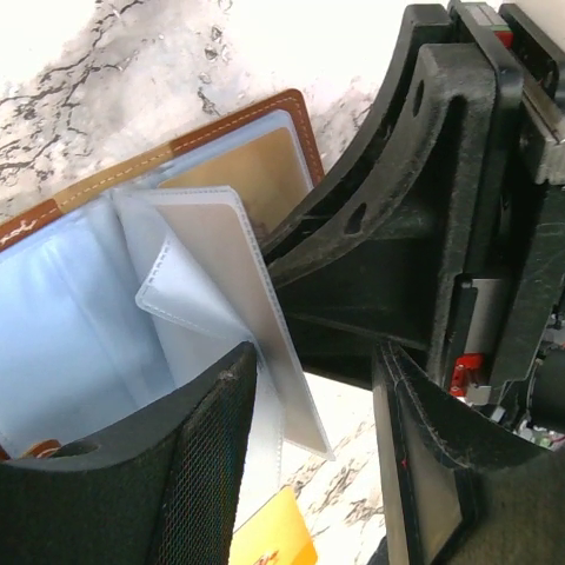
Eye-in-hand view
What is the lateral distance, with direction, from the gripper tips to the wallet seen at [31, 336] (m)? Answer: left by 0.081 meters
Checking: how far is the wallet seen at [31, 336] from my camera right now (m)? Answer: about 0.145 meters
